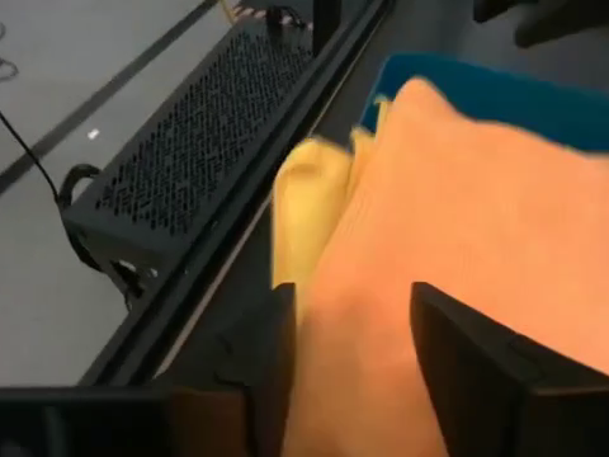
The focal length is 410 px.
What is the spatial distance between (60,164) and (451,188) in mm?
1693

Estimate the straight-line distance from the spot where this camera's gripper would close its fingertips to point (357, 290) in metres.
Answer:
0.02

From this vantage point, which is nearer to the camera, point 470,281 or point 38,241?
point 470,281

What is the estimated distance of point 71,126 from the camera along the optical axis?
1662mm

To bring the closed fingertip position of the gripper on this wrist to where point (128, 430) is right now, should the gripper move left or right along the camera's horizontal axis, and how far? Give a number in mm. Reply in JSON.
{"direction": "left", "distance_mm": 29}

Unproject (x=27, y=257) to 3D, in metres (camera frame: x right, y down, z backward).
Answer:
(-0.853, 0.089, -1.283)

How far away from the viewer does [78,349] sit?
1090 millimetres

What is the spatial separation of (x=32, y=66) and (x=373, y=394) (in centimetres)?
230.3

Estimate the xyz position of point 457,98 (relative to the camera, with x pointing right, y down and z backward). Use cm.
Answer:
(9.0, -7.6, -23.9)

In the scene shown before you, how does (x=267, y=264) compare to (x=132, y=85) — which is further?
(x=132, y=85)

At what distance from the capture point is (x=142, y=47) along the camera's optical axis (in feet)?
6.48

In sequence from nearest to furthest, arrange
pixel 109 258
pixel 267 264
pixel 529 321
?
1. pixel 529 321
2. pixel 267 264
3. pixel 109 258

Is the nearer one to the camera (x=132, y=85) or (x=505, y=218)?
(x=505, y=218)

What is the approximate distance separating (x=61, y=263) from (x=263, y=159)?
4.152ft

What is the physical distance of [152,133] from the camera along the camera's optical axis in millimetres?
680

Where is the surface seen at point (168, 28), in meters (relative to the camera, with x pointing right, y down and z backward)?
(-0.680, -0.998, -2.075)

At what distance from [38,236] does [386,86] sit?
142.8 centimetres

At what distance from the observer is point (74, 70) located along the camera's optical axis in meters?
1.87

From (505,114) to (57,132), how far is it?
1.80m

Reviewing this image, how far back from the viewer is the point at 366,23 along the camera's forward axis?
0.34 m

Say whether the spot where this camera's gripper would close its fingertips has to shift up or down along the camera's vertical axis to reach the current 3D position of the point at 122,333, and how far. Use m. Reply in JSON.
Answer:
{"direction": "down", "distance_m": 0.025}

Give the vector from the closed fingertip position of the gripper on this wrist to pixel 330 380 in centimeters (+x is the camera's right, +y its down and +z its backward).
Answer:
(-0.6, 2.3, -0.9)

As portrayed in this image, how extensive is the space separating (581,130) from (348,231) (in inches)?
6.92

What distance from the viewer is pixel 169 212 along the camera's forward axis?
58.7 cm

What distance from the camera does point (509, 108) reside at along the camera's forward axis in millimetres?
234

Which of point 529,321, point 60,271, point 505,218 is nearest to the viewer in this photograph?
point 529,321

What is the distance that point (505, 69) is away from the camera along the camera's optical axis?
331mm
